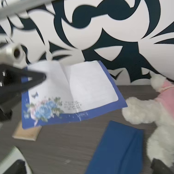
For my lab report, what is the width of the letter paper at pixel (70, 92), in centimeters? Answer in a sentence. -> The letter paper at pixel (70, 92) has a width of 16.1 cm.
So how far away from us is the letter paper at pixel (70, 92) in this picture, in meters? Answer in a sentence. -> The letter paper at pixel (70, 92) has a depth from the camera of 0.269 m.
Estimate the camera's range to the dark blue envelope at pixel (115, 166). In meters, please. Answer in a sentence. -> The dark blue envelope at pixel (115, 166) has a depth from the camera of 0.452 m.
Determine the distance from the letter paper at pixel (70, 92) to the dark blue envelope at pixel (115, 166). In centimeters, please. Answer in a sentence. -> The estimated distance from the dark blue envelope at pixel (115, 166) to the letter paper at pixel (70, 92) is 30.3 cm.
